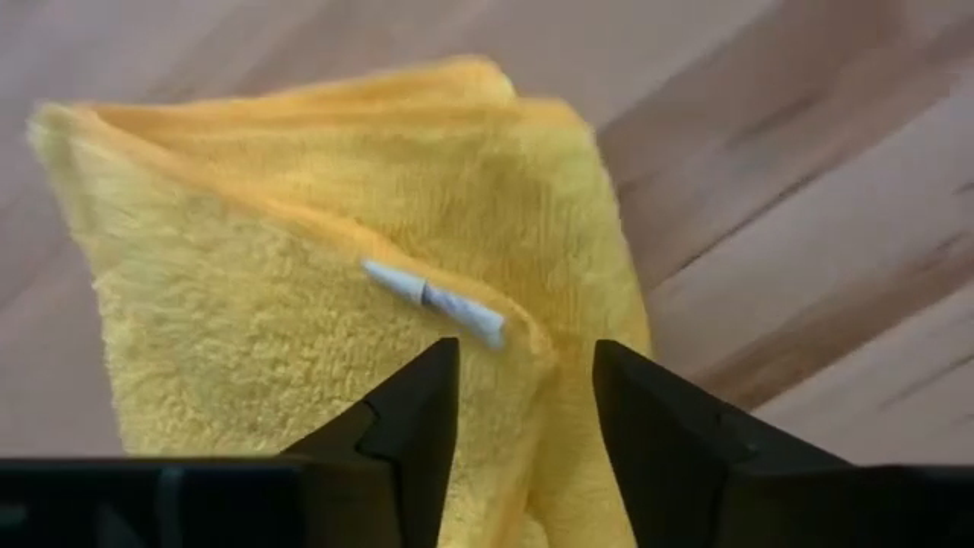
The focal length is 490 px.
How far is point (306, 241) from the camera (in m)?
0.125
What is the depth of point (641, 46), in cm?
12.9
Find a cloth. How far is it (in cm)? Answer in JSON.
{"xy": [423, 174], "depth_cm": 12.5}
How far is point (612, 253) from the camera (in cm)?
12.5
